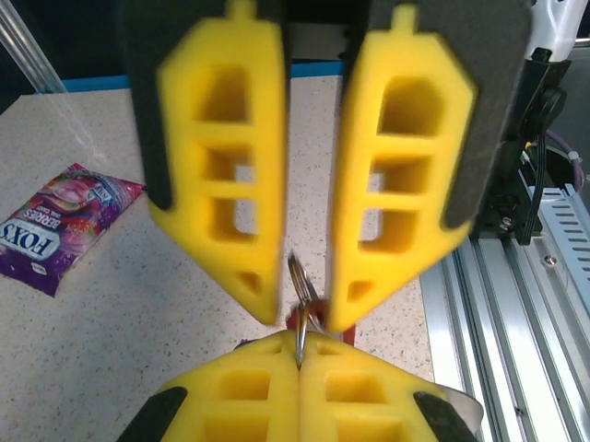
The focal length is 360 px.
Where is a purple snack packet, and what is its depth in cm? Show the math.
Position in the image: (57, 226)
Endpoints: (12, 277), (100, 174)
Span in the image = √((100 − 12)² + (277 − 174)²) = 135 px
True span ≈ 15.2 cm
Distance = focal length × true span ÷ span in the image = 360 × 15.2 ÷ 135 = 40.5 cm
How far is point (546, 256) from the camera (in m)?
0.338
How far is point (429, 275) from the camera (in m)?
0.346
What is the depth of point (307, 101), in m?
0.566
